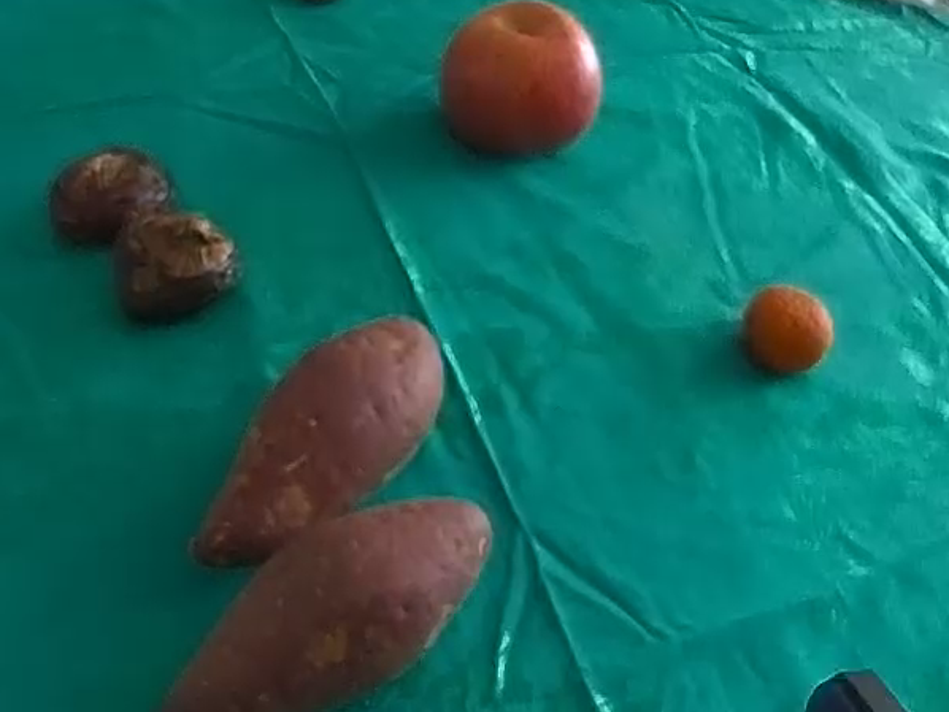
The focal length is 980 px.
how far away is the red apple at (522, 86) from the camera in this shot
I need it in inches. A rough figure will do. 14 in.
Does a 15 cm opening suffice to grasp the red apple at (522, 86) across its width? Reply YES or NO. YES.
